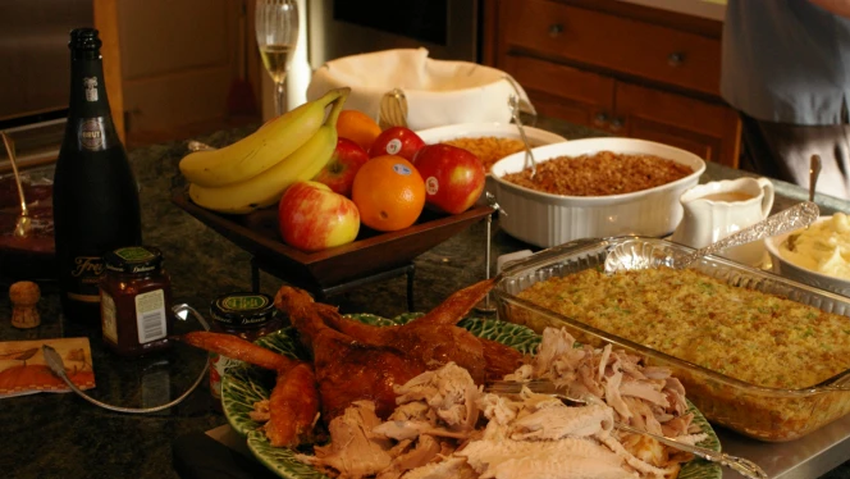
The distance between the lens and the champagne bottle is 5.6 feet.
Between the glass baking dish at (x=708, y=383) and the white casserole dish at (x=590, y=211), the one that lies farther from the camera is the white casserole dish.
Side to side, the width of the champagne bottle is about 0.3 feet.
